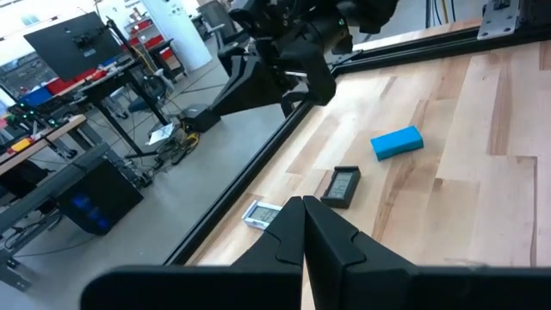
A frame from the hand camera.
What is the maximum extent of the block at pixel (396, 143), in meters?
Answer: 0.064 metres or so.
